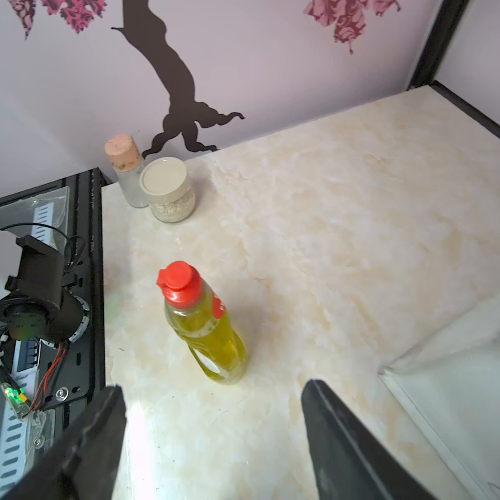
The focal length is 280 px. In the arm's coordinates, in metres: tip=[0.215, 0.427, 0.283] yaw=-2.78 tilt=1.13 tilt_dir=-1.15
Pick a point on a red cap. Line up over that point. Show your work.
Red cap: pixel (181, 285)
Where the gripper would land: (244, 450)
Offset right in the picture ≈ -0.031 m
Offset up in the picture ≈ 0.076 m
Picture right, in the arm's axes = (cos(yaw), sin(yaw)) = (cos(-2.78), sin(-2.78)) = (-0.935, -0.354)
Picture up, in the arm's axes = (-sin(yaw), cos(yaw)) = (0.354, -0.935)
Move = offset right × picture right + offset up × picture up = -0.031 × (-0.935, -0.354) + 0.076 × (0.354, -0.935) = (0.056, -0.060) m
Goal = tip + move = (0.215, 0.427) + (0.056, -0.060) = (0.271, 0.367) m
Distance to move = √(0.056² + (-0.060)²) = 0.082 m
Lined up before moving (within 0.02 m)? 0.082 ≥ 0.02, so no
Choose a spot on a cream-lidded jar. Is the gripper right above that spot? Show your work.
Cream-lidded jar: pixel (167, 188)
Where the gripper would land: (244, 450)
Offset right in the picture ≈ -0.098 m
Offset up in the picture ≈ 0.304 m
Picture right, in the arm's axes = (cos(yaw), sin(yaw)) = (cos(-2.78), sin(-2.78)) = (-0.935, -0.354)
Picture up, in the arm's axes = (-sin(yaw), cos(yaw)) = (0.354, -0.935)
Move = offset right × picture right + offset up × picture up = -0.098 × (-0.935, -0.354) + 0.304 × (0.354, -0.935) = (0.199, -0.250) m
Goal = tip + move = (0.215, 0.427) + (0.199, -0.250) = (0.414, 0.177) m
Distance to move = √(0.199² + (-0.250)²) = 0.320 m
Lined up (within 0.02 m)? 0.320 ≥ 0.02, so no
